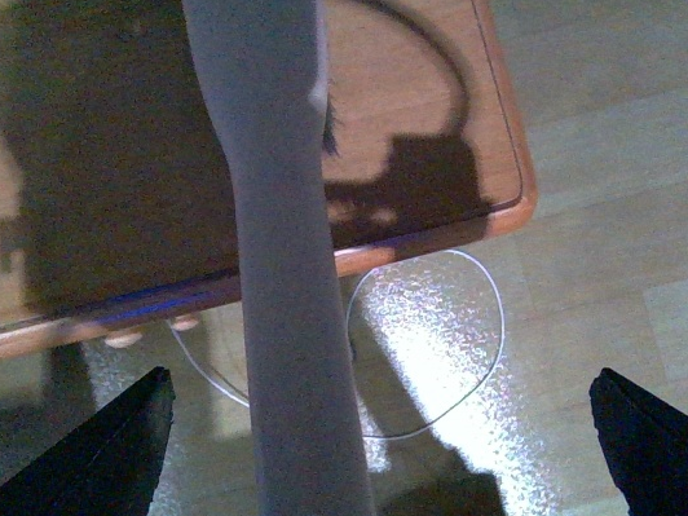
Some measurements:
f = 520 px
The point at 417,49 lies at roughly 19 cm from the camera.
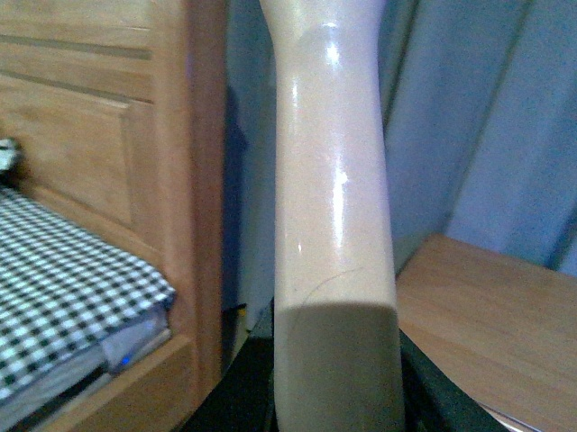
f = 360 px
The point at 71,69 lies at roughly 52 cm from the camera.
